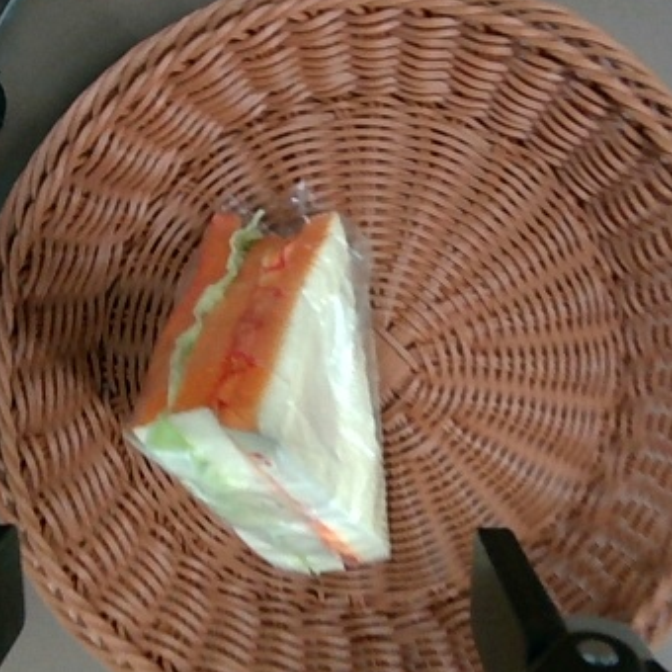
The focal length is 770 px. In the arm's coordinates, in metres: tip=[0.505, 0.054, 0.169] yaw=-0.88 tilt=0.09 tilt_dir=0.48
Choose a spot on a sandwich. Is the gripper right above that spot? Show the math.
Sandwich: at (267, 396)
Going straight down, the gripper lands at: (261, 472)
Error right in the image ≈ 0.002 m
Error up in the image ≈ 0.023 m
Image right, in the arm's axes = (cos(yaw), sin(yaw)) = (cos(-0.88), sin(-0.88)) = (0.637, -0.771)
Image up, in the arm's axes = (-sin(yaw), cos(yaw)) = (0.771, 0.637)
Move = error right × image right + error up × image up = 0.002 × (0.637, -0.771) + 0.023 × (0.771, 0.637) = (0.019, 0.013) m
Goal = tip + move = (0.505, 0.054) + (0.019, 0.013) = (0.524, 0.067) m
Distance to move = √(0.019² + 0.013²) = 0.023 m
Lined up (within 0.02 m)? 0.023 ≥ 0.02, so no
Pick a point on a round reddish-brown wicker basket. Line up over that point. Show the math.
Round reddish-brown wicker basket: at (560, 208)
Going straight down, the gripper lands at: (261, 472)
Error right in the image ≈ 0.118 m
Error up in the image ≈ 0.075 m
Image right, in the arm's axes = (cos(yaw), sin(yaw)) = (cos(-0.88), sin(-0.88)) = (0.637, -0.771)
Image up, in the arm's axes = (-sin(yaw), cos(yaw)) = (0.771, 0.637)
Move = error right × image right + error up × image up = 0.118 × (0.637, -0.771) + 0.075 × (0.771, 0.637) = (0.133, -0.043) m
Goal = tip + move = (0.505, 0.054) + (0.133, -0.043) = (0.638, 0.011) m
Distance to move = √(0.133² + (-0.043)²) = 0.140 m
Lined up before the move (within 0.02 m)? 0.140 ≥ 0.02, so no
